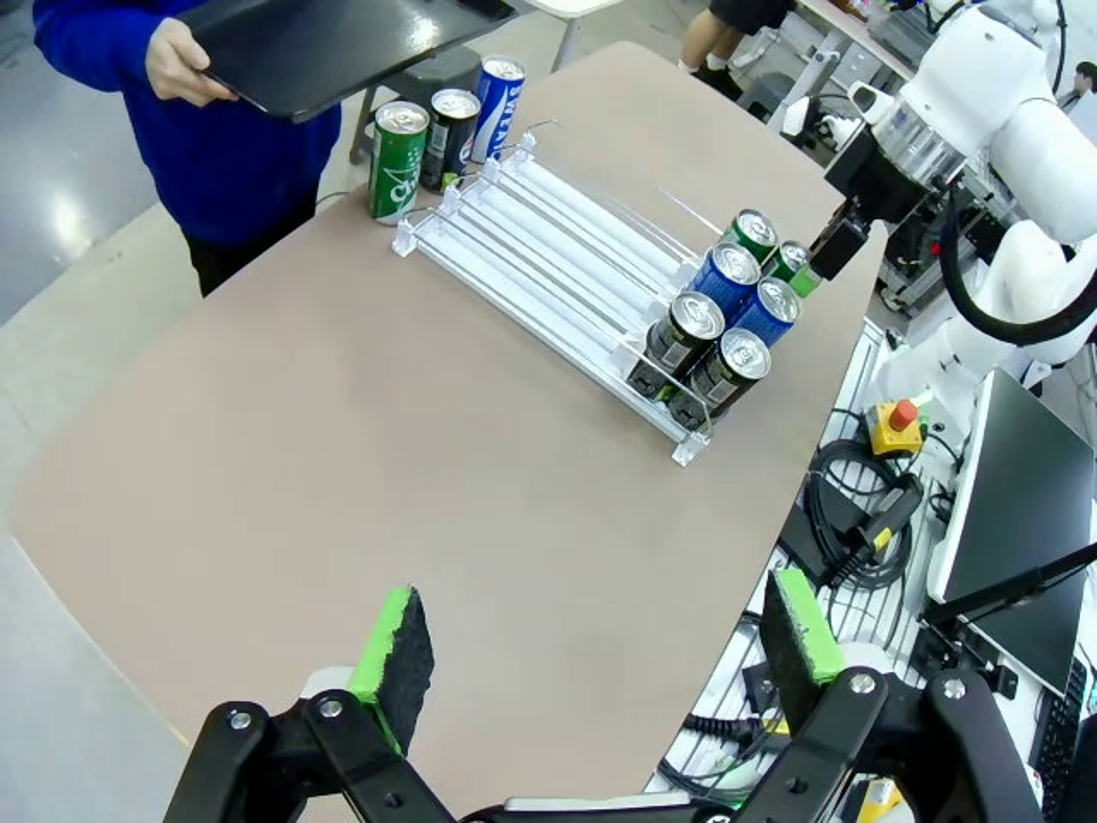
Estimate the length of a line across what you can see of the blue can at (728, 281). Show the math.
Physical size ≈ 5.1 cm
Edge pixels: (702, 264), (748, 294)
Size in pixels = √((748 − 702)² + (294 − 264)²) = 55 px
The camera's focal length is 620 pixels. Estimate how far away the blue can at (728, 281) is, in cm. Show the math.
Distance = focal length × physical size ÷ size in pixels = 620 × 5.1 ÷ 55 = 57.5 cm
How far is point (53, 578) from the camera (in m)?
0.386
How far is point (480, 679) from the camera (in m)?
0.465
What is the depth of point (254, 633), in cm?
42.8
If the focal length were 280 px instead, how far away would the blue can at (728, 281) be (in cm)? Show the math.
Distance = focal length × physical size ÷ size in pixels = 280 × 5.1 ÷ 55 = 26.0 cm
